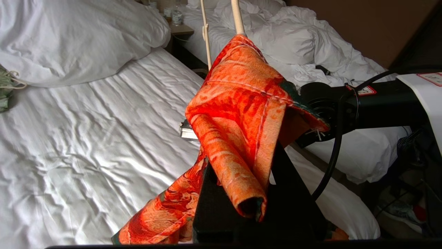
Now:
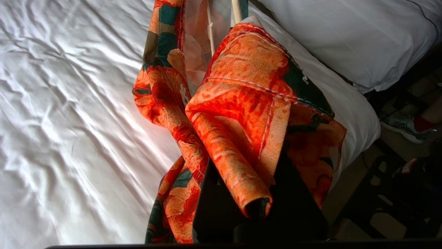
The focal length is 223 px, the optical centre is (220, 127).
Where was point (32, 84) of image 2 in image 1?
[71, 197]
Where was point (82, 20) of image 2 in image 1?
[116, 138]
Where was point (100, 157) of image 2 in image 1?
out of view
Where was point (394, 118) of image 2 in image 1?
[394, 207]
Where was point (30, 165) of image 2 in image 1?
out of view
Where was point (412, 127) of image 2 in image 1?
[413, 216]
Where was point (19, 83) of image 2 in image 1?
[61, 196]
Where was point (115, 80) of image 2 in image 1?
[141, 190]
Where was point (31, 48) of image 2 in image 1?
[74, 163]
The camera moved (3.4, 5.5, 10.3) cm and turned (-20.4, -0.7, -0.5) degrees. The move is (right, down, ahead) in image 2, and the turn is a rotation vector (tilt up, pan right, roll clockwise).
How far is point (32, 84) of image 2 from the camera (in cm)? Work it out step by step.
Same point in image 1: (71, 197)
Lens distortion: small
Without the rotation = (71, 197) rotated by (20.4, 0.7, 0.5) degrees = (81, 114)
Disparity in x = 81 - 32 = 49 px
Pixels from centre = 81 - 220 = -139 px
Depth = (focal length * move right - pixels from centre * move ahead) / disparity = (223 * 3.4 - (-139) * 10.3) / 49 = (758.2 - (-1431.7)) / 49 = 2189.9 / 49 = 44.7 cm
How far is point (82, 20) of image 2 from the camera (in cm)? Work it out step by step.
Same point in image 1: (116, 138)
Lens distortion: small
Without the rotation = (116, 138) rotated by (20.4, 0.7, 0.5) degrees = (115, 56)
Disparity in y = 56 - 20 = 36 px
Pixels from centre = 56 - 127 = -71 px
Depth = (focal length * move down - pixels from centre * move ahead) / disparity = (223 * 5.5 - (-71) * 10.3) / 36 = (1226.5 - (-731.3)) / 36 = 1957.8 / 36 = 54.4 cm
